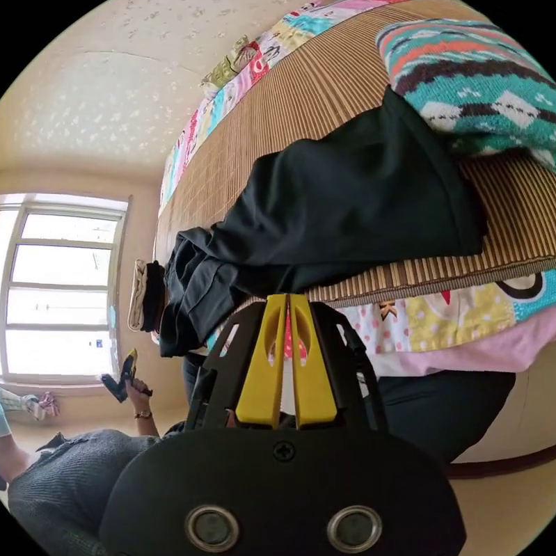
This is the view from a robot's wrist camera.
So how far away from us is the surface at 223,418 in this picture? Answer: 0.05 m.
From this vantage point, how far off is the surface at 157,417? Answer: 1.22 m.
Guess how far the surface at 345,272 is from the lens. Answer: 0.21 m.
